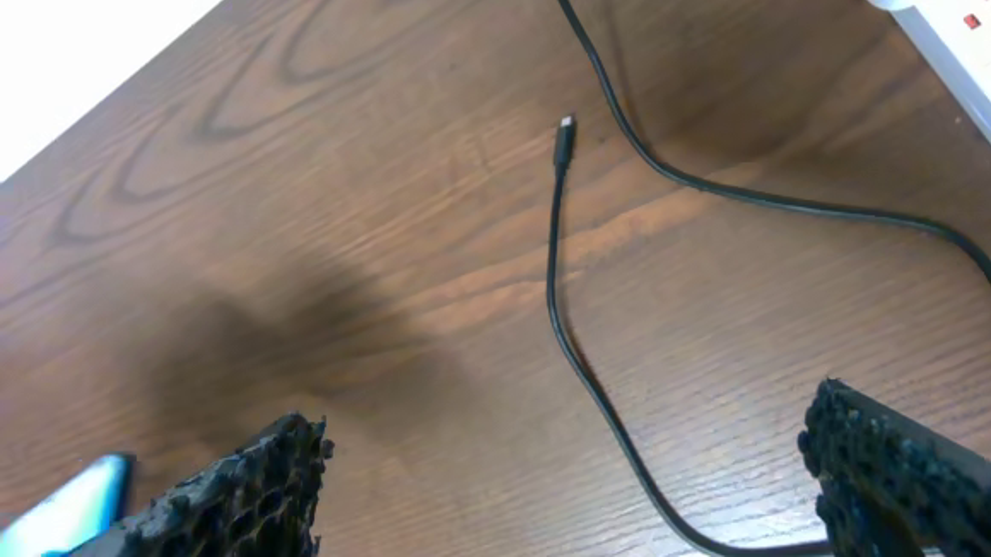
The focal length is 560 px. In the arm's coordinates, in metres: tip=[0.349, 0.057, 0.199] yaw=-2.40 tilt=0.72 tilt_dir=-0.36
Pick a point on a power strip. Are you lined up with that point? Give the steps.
Power strip: at (988, 0)
Going straight down, the gripper lands at: (692, 391)
Error right in the image: about 0.138 m
Error up in the image: about 0.170 m
Image right, in the arm's axes = (cos(yaw), sin(yaw)) = (cos(-2.40), sin(-2.40)) = (-0.737, -0.675)
Image up, in the arm's axes = (-sin(yaw), cos(yaw)) = (0.675, -0.737)
Move = error right * image right + error up * image up = 0.138 * (-0.737, -0.675) + 0.170 * (0.675, -0.737) = (0.013, -0.218) m
Target = tip + move = (0.349, 0.057) + (0.013, -0.218) = (0.362, -0.161) m
Length of the move = sqrt(0.013^2 + (-0.218)^2) = 0.218 m
Lined up (within 0.02 m)? 0.218 >= 0.02, so no
